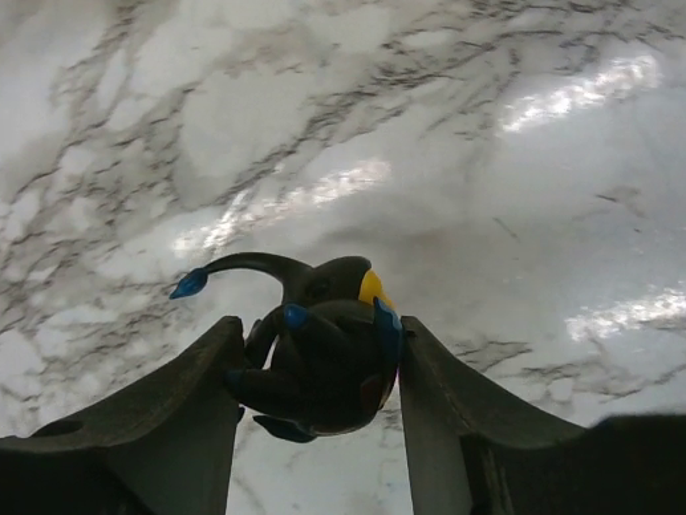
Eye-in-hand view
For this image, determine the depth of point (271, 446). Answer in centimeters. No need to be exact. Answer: roughly 25 cm
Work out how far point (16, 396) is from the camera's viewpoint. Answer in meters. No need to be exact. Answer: roughly 0.29 m
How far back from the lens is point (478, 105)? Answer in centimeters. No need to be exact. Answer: roughly 20 cm
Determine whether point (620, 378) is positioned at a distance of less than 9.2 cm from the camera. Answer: no
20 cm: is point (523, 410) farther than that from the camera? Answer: no
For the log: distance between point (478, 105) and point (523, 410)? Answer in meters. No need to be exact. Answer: roughly 0.15 m
